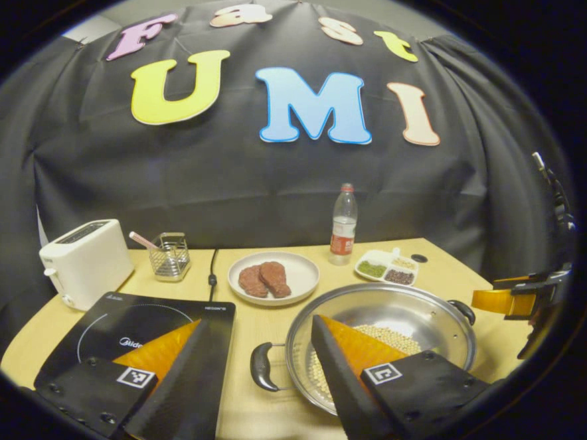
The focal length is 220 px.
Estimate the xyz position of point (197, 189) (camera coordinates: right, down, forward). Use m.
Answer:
(-0.289, -0.110, 0.595)

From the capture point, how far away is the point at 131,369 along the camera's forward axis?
5.2 centimetres

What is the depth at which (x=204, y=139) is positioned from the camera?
55.5 centimetres

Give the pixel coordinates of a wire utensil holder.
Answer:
(170, 257)

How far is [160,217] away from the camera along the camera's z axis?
589 millimetres

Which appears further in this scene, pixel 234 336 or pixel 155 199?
pixel 155 199

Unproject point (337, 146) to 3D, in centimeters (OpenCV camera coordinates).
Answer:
(15.1, -26.7, 64.5)

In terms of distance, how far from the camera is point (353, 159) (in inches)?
26.07

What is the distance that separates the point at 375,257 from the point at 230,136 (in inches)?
23.25

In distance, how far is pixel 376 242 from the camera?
2.383 feet

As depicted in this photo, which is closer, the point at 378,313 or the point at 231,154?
the point at 378,313

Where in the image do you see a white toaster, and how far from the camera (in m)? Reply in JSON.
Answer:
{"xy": [85, 261], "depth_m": 0.270}

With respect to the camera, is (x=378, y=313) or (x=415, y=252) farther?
(x=415, y=252)

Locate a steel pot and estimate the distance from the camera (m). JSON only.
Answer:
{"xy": [395, 303], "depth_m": 0.334}

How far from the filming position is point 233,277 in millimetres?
477

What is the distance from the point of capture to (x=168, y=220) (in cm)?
59.9

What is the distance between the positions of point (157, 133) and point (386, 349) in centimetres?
74.2

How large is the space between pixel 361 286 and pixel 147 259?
0.62 metres

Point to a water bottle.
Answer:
[342,225]

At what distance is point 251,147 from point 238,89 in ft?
0.76

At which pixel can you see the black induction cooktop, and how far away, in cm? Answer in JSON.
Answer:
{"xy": [123, 324], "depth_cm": 22.1}

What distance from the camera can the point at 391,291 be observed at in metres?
0.34
